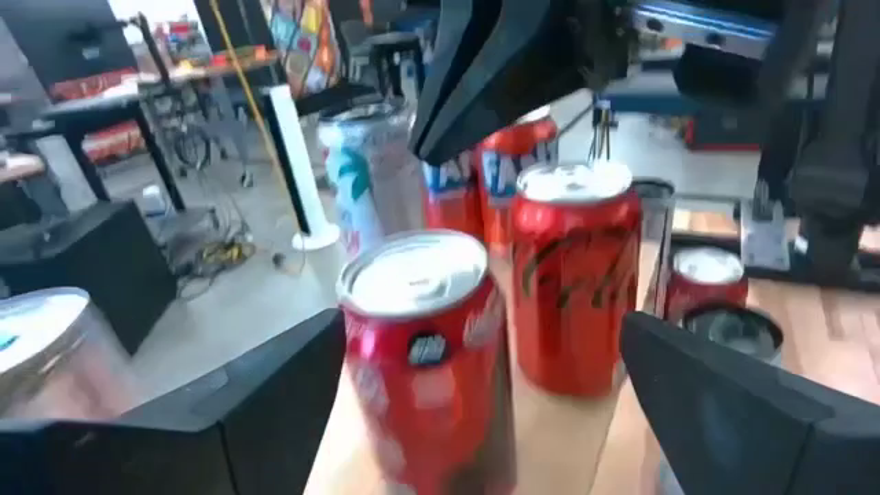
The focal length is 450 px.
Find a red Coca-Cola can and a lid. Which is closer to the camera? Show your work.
Red Coca-Cola can: pixel (575, 204), depth: about 19.7 cm
Lid: pixel (407, 279), depth: about 15.9 cm
Comparison: 15.9 < 19.7
Answer: lid
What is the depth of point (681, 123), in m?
3.403
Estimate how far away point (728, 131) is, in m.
3.051
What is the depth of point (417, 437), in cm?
15.8
